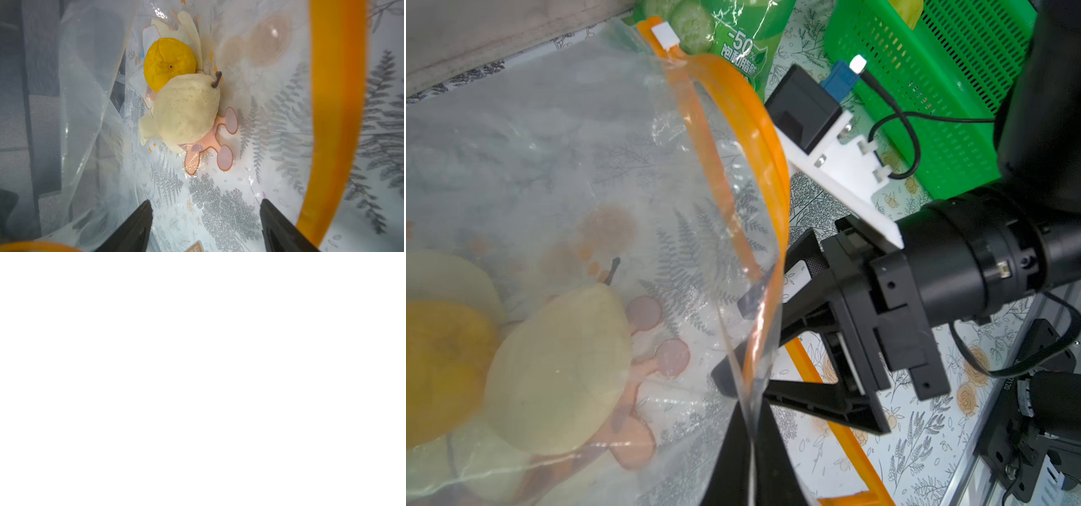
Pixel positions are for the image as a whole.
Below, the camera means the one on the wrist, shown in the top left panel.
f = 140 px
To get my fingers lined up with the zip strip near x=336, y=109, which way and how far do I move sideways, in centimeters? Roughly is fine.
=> That's 8 centimeters right.
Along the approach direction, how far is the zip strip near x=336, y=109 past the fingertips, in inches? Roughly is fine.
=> 1 inch in the pointing direction.
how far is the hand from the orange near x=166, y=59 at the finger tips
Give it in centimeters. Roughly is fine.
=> Close to 16 centimeters.
